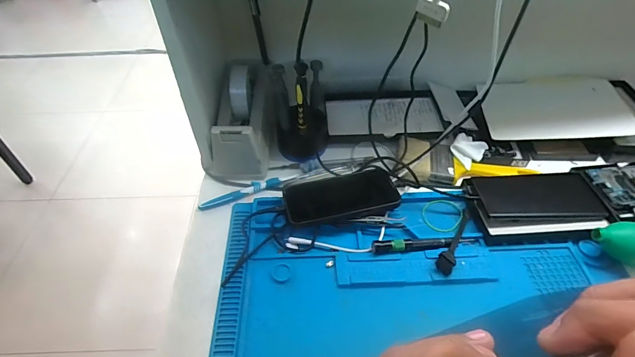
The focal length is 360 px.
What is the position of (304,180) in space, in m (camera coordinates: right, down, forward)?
(-0.019, 0.003, 0.534)

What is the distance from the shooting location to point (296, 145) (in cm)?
54.7

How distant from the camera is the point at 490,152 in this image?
1.876 ft

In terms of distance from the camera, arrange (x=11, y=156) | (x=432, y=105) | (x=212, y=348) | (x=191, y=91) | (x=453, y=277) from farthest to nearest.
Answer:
(x=11, y=156) > (x=432, y=105) > (x=191, y=91) > (x=453, y=277) > (x=212, y=348)

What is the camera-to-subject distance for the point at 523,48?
0.643m

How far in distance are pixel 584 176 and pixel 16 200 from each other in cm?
186.3

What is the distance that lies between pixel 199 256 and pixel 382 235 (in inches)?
9.14

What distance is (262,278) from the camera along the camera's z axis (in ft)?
1.412

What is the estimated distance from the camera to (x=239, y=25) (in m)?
0.563

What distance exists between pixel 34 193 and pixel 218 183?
1469mm

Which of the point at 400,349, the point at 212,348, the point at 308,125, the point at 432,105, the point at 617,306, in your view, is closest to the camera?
the point at 617,306

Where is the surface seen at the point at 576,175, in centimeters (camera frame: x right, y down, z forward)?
(37.6, -0.5, 52.7)

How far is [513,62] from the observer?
661 millimetres

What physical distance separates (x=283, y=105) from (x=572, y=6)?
0.488 meters

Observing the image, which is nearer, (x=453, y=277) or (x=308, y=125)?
(x=453, y=277)

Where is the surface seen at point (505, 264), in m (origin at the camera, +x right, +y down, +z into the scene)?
(0.228, 0.105, 0.439)

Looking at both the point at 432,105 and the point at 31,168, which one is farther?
the point at 31,168

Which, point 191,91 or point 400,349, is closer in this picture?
point 400,349

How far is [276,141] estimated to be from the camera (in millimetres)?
586

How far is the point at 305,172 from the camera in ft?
1.754

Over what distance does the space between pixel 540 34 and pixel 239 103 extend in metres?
0.521

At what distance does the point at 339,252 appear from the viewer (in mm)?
453

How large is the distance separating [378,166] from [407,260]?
15.4 centimetres
